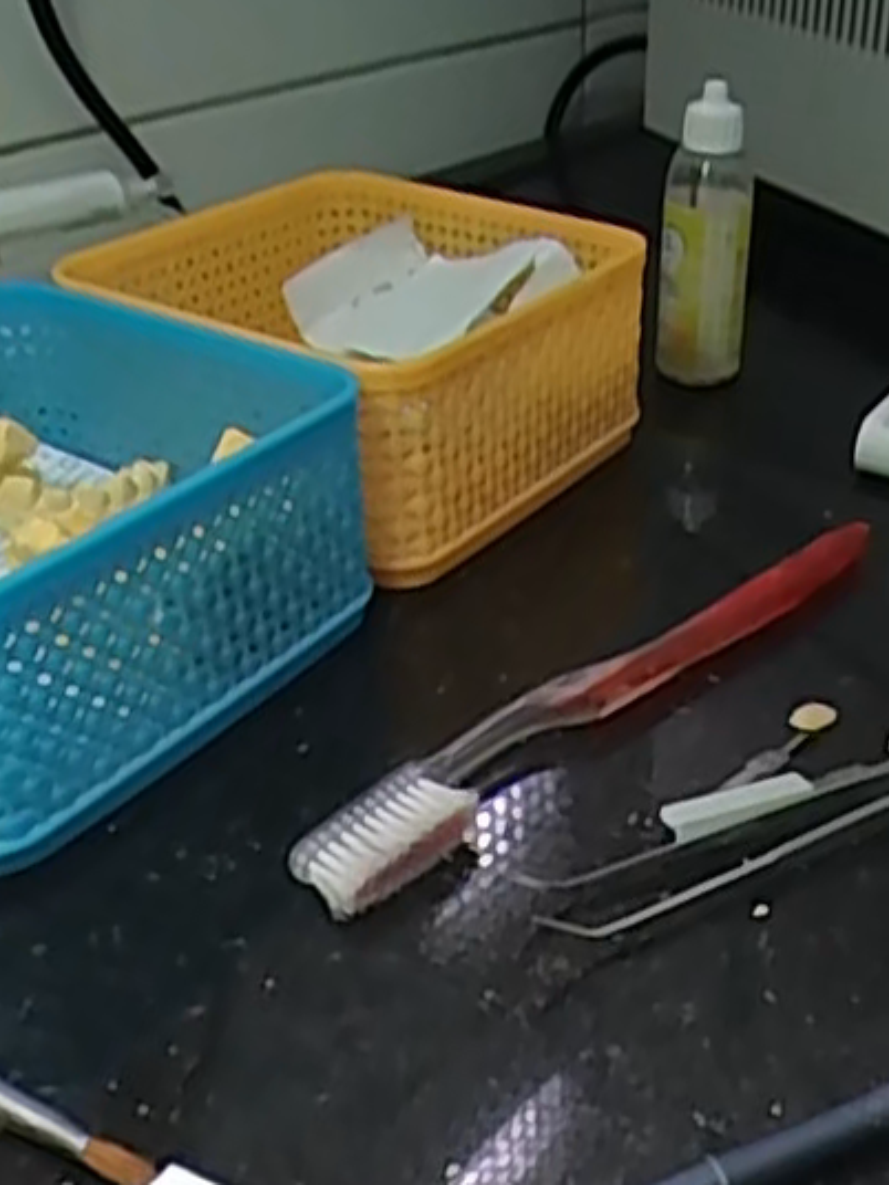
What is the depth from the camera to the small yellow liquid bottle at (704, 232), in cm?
51.0
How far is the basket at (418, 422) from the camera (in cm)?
42.3
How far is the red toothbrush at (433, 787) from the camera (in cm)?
32.9
